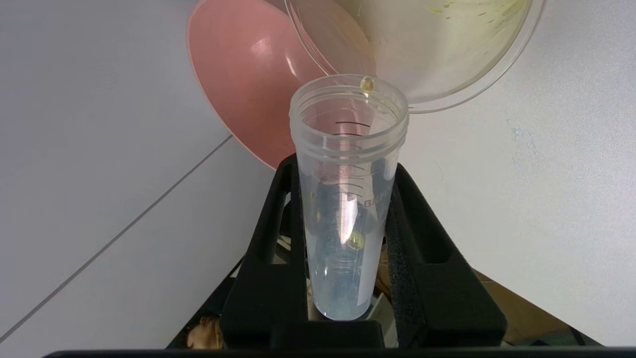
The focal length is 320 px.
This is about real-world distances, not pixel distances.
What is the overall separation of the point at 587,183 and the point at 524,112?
67mm

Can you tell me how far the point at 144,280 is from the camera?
1.451ft

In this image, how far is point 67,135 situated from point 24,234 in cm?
9.4

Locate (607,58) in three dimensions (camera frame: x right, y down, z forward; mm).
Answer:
(150, -60, 163)

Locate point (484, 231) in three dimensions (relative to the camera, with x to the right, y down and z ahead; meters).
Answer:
(0.162, 0.053, 0.305)

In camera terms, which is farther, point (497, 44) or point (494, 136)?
point (494, 136)

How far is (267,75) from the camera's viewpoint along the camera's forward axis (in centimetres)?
28.2

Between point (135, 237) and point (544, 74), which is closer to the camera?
point (544, 74)

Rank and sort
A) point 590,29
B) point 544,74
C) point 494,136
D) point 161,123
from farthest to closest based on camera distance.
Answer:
1. point 161,123
2. point 494,136
3. point 544,74
4. point 590,29

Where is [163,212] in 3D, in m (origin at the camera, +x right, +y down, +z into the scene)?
(-0.193, 0.046, 0.408)

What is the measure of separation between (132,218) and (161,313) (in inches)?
9.59

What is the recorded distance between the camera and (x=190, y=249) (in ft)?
1.667

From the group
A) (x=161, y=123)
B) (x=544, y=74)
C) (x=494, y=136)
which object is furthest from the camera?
(x=161, y=123)

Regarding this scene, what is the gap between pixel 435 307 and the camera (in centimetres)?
6.6

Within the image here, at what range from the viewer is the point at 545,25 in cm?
16.9

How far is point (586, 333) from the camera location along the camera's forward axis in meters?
0.314

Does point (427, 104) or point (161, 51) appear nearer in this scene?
point (427, 104)

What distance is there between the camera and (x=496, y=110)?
0.710 feet

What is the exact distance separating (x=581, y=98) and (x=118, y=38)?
325 mm

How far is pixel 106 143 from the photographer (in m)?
0.290

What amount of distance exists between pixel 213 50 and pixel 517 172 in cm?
24.9

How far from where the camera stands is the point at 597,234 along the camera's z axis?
0.233 m

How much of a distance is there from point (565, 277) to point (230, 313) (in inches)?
12.82
